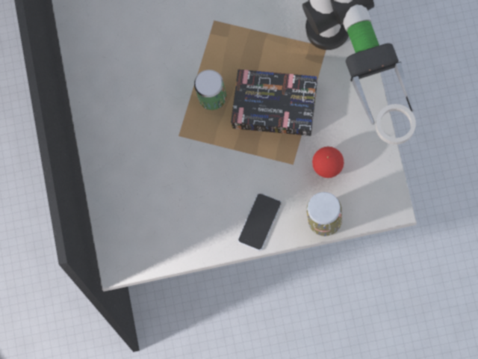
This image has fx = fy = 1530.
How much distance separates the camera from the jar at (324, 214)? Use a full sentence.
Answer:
The jar at (324, 214) sits 12.3 feet from the camera.
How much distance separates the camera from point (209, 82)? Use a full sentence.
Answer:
Point (209, 82) sits 12.7 feet from the camera.
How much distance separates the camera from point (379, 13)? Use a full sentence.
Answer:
Point (379, 13) sits 16.1 feet from the camera.
